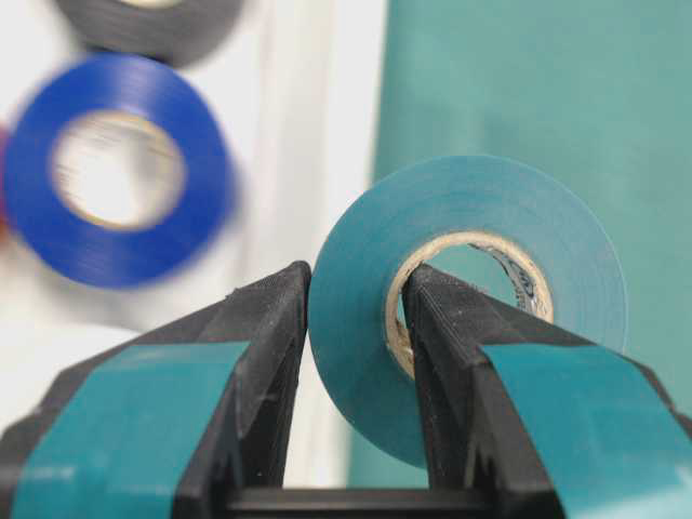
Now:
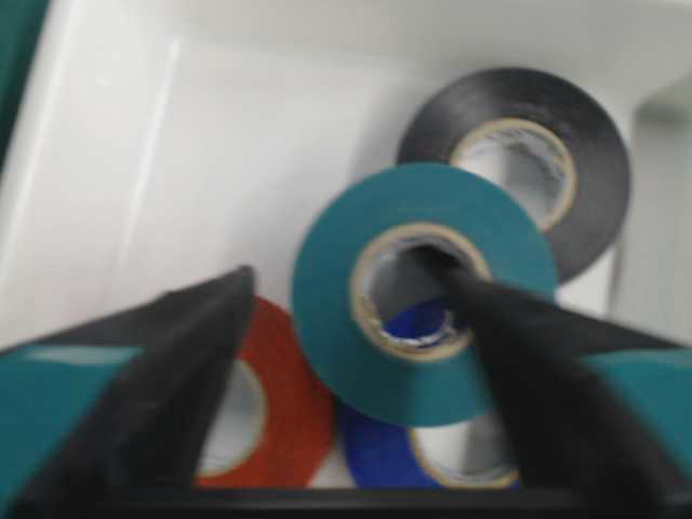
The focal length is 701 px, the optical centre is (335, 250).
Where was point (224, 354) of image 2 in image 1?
on the gripper
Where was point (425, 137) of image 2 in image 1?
out of view
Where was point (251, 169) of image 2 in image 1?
out of view
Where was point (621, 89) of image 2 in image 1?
out of view
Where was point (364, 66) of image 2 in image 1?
out of view
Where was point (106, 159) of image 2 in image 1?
out of view
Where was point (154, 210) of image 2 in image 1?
out of view
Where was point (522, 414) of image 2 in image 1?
on the gripper
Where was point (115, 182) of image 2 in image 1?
out of view
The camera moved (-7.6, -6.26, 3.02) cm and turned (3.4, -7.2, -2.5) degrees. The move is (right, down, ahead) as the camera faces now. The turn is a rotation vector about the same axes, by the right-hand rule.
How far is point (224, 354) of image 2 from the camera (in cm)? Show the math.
In image 1: it moves with the camera, so can't triangulate
Estimated depth ≈ 15.1 cm
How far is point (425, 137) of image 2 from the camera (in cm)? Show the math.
In image 1: out of view, so can't triangulate
Estimated depth ≈ 21.5 cm
